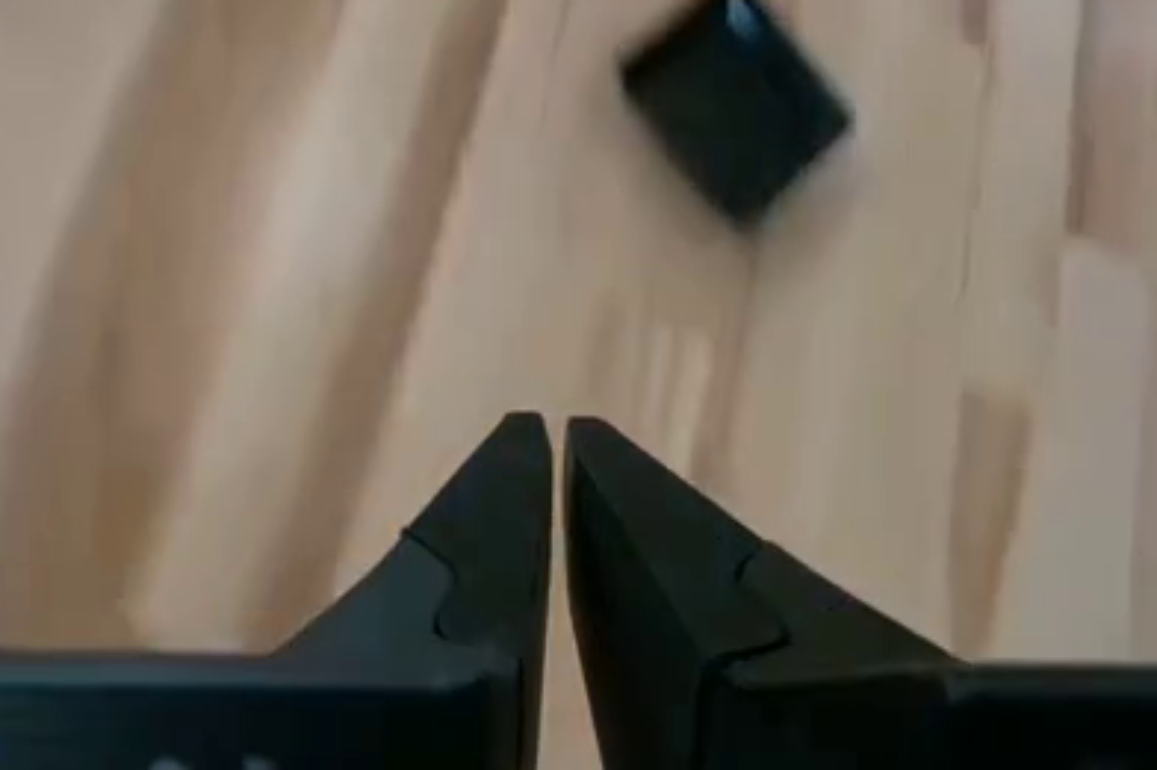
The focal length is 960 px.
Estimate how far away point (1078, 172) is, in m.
0.354
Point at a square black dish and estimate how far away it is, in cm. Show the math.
Location: (736, 101)
Opposite edges: (671, 25), (796, 174)
Apparent span = √((796 - 671)² + (174 - 25)²) = 194 px
Real span ≈ 5.9 cm
Depth = focal length × real span / apparent span = 960 × 5.9 / 194 = 29.2 cm
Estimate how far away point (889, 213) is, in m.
0.316
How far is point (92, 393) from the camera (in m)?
0.218
